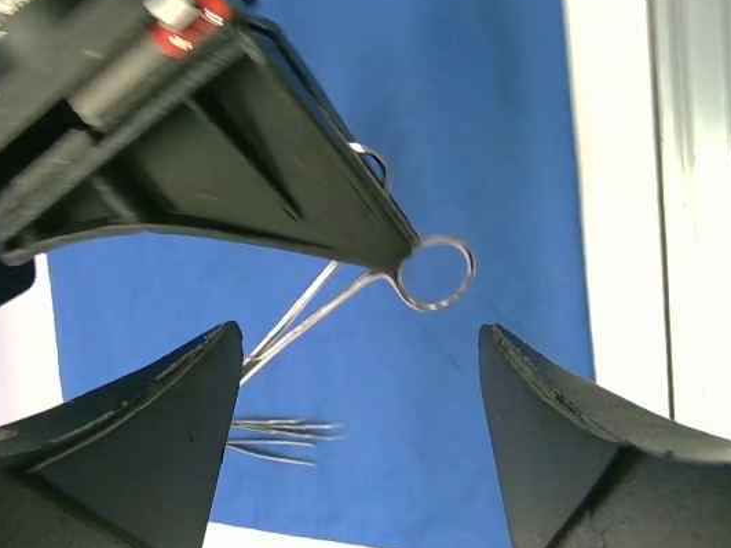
Which is the more faraway one, point (281, 420) or point (545, 444)?
Answer: Point (281, 420).
Which is the more faraway one, point (415, 26) or point (525, 537)?
Answer: Point (415, 26).
Which is the more faraway one, point (391, 327) or point (589, 175)?
Answer: Point (391, 327).
Please report the distance between the lens and point (134, 354).
Answer: 58.8 centimeters.
how far between point (391, 327) and point (415, 26)
Answer: 23.6 centimeters.
